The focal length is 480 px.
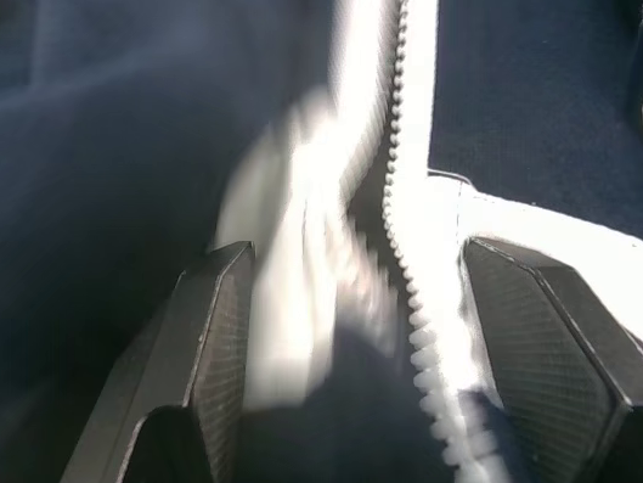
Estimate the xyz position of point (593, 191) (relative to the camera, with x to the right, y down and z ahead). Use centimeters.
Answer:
(5.6, -1.0, 9.9)

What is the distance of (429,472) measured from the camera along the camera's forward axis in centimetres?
7.6

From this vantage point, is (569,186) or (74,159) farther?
(569,186)

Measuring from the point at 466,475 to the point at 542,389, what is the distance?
0.02 meters

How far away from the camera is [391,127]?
0.11 metres

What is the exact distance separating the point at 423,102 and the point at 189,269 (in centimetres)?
6.4

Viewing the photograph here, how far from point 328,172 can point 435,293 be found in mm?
33

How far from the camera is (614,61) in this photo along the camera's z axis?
10.8 cm

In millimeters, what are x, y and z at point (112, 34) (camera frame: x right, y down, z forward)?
(-44, -43, 97)

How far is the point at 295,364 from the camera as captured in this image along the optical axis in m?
0.09

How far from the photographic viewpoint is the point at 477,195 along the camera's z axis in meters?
0.10

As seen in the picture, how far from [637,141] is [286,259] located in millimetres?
78

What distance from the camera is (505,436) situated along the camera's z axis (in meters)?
0.08

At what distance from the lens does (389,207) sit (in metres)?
0.10

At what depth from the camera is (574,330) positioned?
2.62 inches

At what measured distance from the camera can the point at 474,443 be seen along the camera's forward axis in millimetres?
78

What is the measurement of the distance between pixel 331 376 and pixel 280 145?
49 millimetres

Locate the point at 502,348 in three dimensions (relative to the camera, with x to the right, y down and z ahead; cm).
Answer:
(3.2, 1.9, 8.6)

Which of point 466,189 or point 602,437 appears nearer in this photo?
point 602,437

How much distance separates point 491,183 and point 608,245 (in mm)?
25

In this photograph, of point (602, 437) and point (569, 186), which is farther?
point (569, 186)
